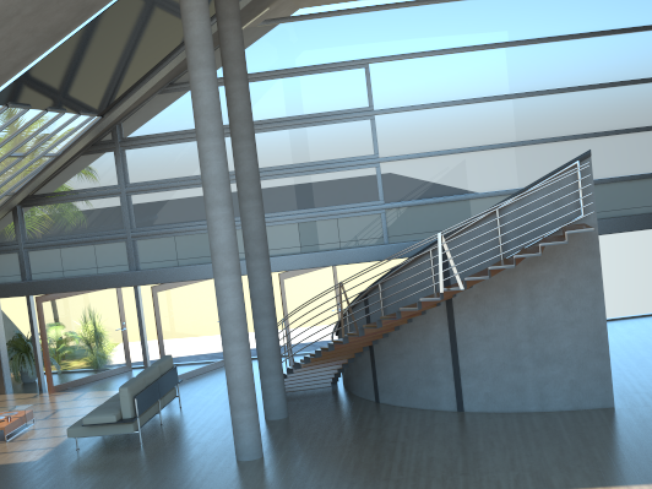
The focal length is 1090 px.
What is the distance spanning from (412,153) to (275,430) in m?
6.64

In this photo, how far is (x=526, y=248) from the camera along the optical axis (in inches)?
596

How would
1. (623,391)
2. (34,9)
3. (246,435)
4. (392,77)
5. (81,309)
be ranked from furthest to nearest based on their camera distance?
(81,309) > (392,77) > (623,391) > (246,435) > (34,9)

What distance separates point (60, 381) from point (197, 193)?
4.80 metres

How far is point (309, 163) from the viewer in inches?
813

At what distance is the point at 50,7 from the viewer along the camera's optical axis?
1315 centimetres

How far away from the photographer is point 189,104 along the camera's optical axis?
68.4 feet

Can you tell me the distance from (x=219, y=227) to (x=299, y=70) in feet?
22.3

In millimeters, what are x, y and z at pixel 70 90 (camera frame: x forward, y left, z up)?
(16780, 3959, 2392)

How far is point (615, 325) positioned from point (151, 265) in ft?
30.9

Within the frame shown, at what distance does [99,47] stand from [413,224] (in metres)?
7.42

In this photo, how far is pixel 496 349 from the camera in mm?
15751

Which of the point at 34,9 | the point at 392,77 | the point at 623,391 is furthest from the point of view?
the point at 392,77

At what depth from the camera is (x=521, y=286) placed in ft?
50.9

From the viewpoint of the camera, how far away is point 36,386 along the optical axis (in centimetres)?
2260

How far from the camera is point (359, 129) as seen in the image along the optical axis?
20.6 metres

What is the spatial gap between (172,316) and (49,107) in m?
5.71

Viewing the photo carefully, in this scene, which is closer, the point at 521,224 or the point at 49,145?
the point at 521,224

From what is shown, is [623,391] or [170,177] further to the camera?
[170,177]

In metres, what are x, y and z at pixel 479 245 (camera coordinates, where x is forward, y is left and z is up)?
(14.34, -2.02, -0.02)

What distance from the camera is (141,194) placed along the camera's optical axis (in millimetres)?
21173

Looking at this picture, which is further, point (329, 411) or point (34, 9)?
point (329, 411)

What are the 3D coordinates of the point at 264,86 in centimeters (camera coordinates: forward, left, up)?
(2063, 117, 299)
